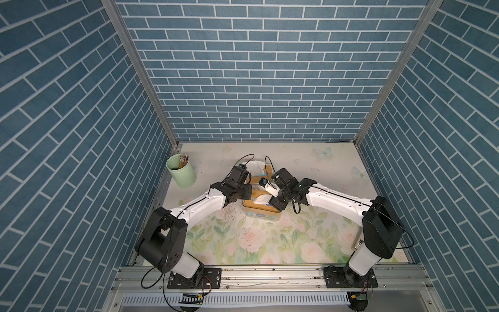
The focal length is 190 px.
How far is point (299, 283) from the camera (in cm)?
74.3
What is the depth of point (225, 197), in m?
0.62
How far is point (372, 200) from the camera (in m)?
0.50
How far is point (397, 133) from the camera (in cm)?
92.1
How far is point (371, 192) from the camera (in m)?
1.02
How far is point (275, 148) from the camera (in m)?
1.21
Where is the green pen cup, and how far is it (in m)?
(184, 176), 0.926 m
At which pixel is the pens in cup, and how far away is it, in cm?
(183, 160), 90.6 cm
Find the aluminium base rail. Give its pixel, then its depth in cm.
(308, 277), 76.8 cm
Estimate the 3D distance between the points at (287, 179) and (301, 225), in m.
0.33
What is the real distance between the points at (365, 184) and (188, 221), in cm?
95.5
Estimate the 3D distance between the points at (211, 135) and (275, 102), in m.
0.47
